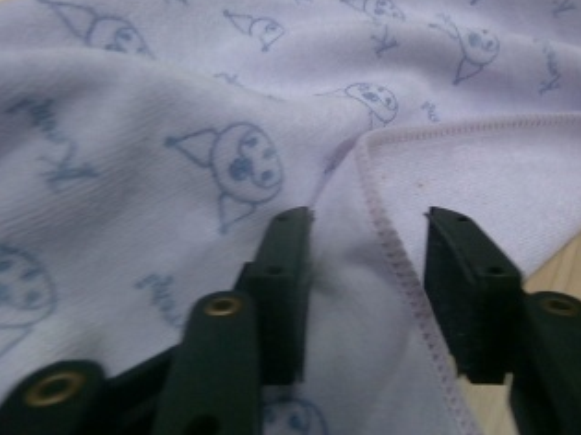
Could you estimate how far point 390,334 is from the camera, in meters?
~0.091 m
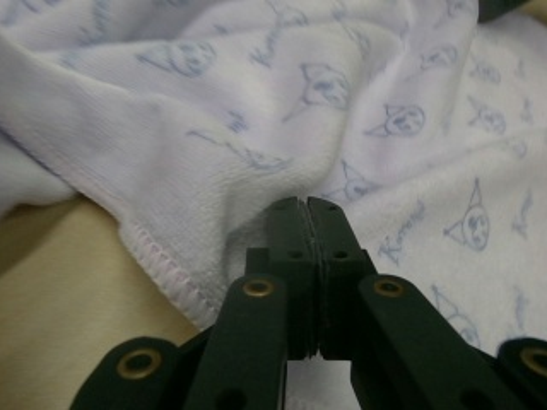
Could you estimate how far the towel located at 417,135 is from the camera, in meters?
~0.169 m
